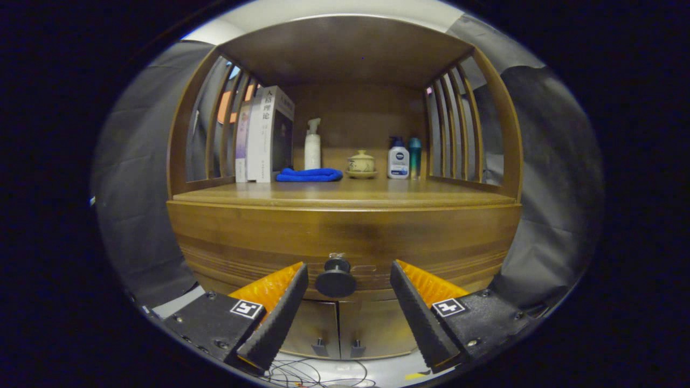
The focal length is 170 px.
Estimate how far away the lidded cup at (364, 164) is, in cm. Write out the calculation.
True size ≈ 6.9 cm
Edge pixels: (347, 164), (374, 164)
Size in the image = 374 - 347 = 27 px
Distance = focal length * true size / size in the image = 170 * 6.9 / 27 = 43.4 cm
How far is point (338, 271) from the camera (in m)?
0.132
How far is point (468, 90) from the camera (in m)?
0.227
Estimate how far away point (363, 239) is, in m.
0.165
